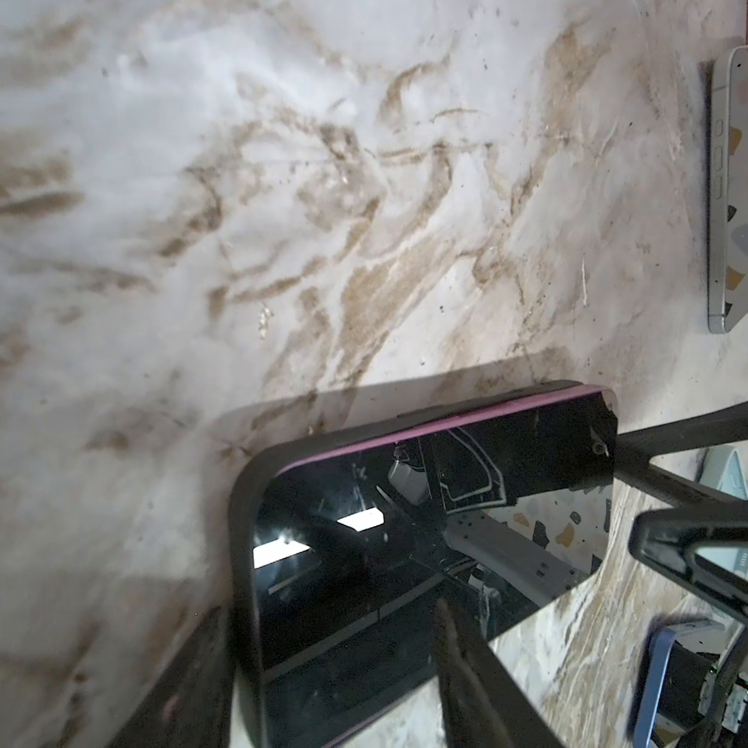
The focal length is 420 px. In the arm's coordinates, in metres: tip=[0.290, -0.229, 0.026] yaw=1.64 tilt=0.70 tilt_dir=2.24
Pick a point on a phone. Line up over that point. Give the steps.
Phone: at (740, 91)
Spot straight below the gripper: (326, 628)
Error right in the picture ≈ 0.266 m
Error up in the picture ≈ 0.190 m
Picture right, in the arm's axes = (cos(yaw), sin(yaw)) = (cos(1.64), sin(1.64)) = (-0.069, 0.998)
Picture up, in the arm's axes = (-sin(yaw), cos(yaw)) = (-0.998, -0.069)
Move = error right × picture right + error up × picture up = 0.266 × (-0.069, 0.998) + 0.190 × (-0.998, -0.069) = (-0.208, 0.252) m
New position = tip + move = (0.290, -0.229) + (-0.208, 0.252) = (0.082, 0.023) m
Distance to move = √((-0.208)² + 0.252²) = 0.327 m
Lined up to begin with (within 0.02 m)? 0.327 ≥ 0.02, so no
